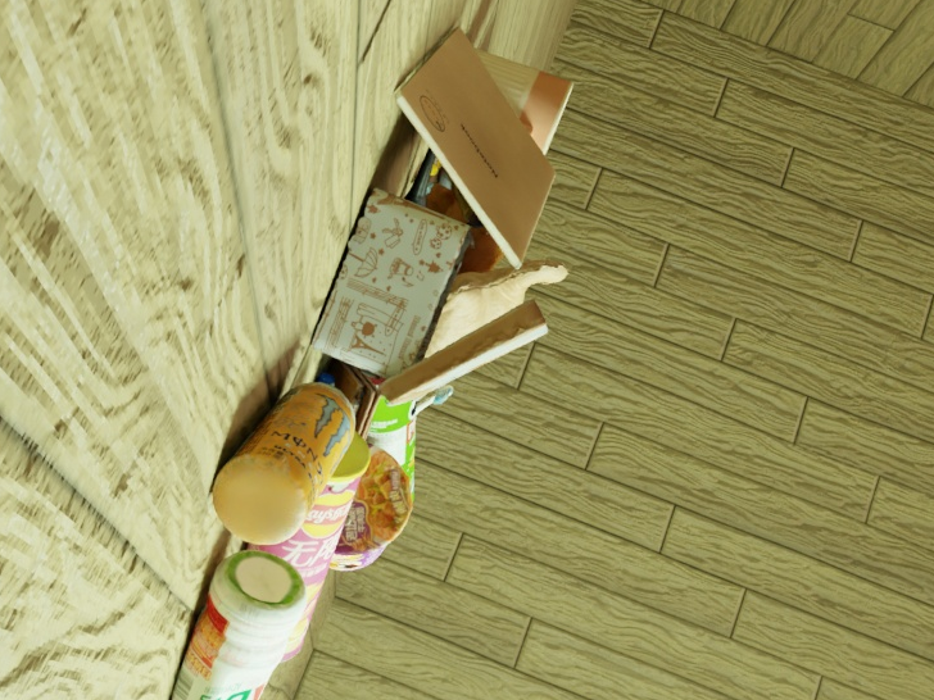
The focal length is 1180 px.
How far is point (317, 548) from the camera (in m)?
0.89
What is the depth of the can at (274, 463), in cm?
74.9
